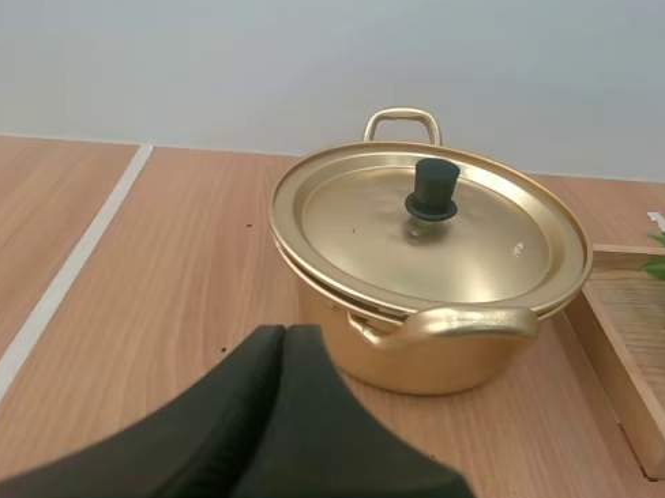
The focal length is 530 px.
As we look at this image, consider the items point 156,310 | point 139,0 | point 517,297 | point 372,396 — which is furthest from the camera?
point 139,0

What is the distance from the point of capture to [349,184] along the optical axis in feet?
1.02

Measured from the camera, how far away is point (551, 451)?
25.7 cm

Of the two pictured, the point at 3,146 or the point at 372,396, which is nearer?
the point at 372,396

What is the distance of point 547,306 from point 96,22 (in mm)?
397

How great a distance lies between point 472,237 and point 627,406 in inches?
4.66

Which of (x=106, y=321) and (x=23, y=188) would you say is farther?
(x=23, y=188)

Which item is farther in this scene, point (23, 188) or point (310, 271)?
point (23, 188)

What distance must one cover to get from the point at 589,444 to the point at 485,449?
55 mm

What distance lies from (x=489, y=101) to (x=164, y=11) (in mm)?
280

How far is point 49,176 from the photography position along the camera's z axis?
0.43m

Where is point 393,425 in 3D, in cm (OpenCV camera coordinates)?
(3.0, 8.7, 26.3)

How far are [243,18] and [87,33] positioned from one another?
126 millimetres

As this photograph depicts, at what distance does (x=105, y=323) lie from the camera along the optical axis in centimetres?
30.4

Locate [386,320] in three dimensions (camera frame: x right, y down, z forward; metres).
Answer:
(0.023, 0.030, 0.225)

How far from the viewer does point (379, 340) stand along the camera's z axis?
23.3 cm

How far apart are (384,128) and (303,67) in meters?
0.09

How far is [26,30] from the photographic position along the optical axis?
42.3 cm

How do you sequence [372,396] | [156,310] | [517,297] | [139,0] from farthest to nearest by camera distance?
1. [139,0]
2. [156,310]
3. [372,396]
4. [517,297]

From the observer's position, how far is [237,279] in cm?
34.5

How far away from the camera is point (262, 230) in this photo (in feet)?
1.29

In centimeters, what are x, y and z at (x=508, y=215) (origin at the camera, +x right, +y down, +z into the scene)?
(10.0, -1.9, 29.7)

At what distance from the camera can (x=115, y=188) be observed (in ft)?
1.39
